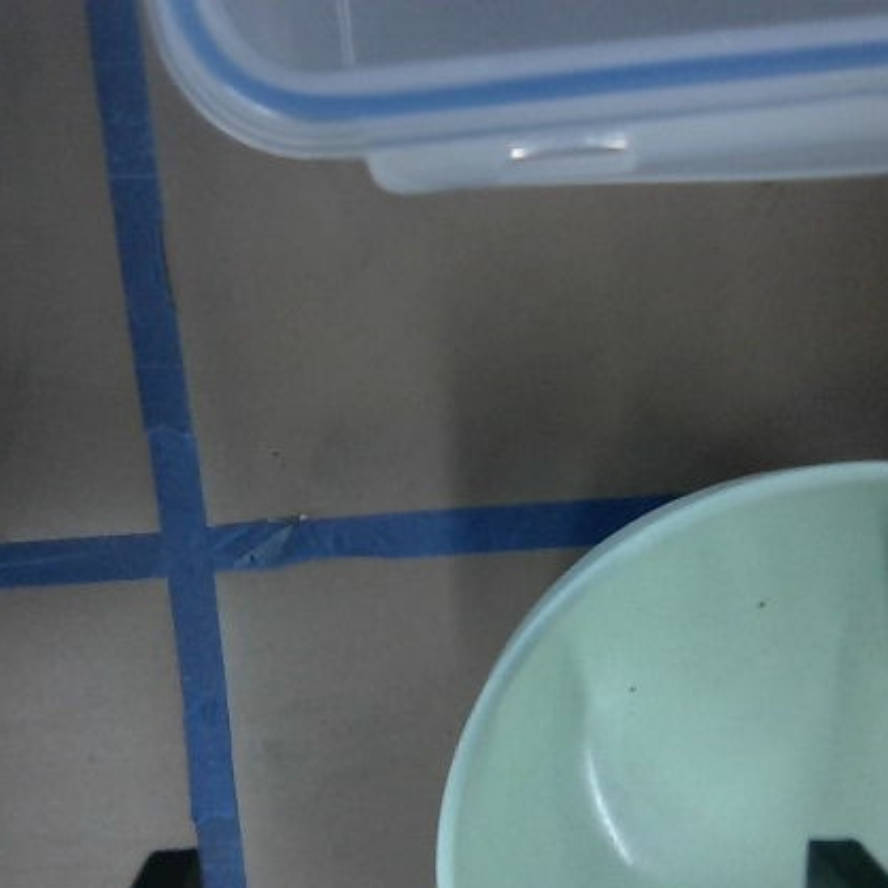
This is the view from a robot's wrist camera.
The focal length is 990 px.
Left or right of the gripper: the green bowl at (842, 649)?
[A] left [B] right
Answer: B
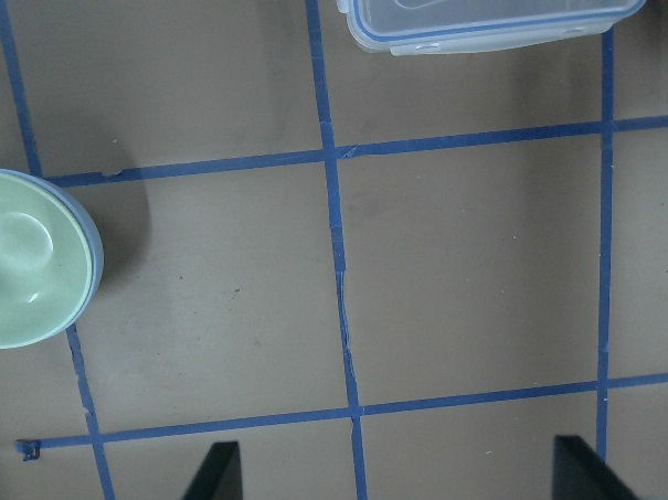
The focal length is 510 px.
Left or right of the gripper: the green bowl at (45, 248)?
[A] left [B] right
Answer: A
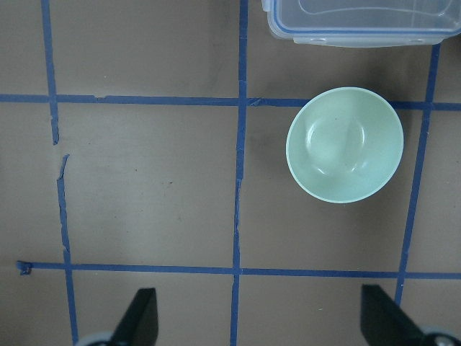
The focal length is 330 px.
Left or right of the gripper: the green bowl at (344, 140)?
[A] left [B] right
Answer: B
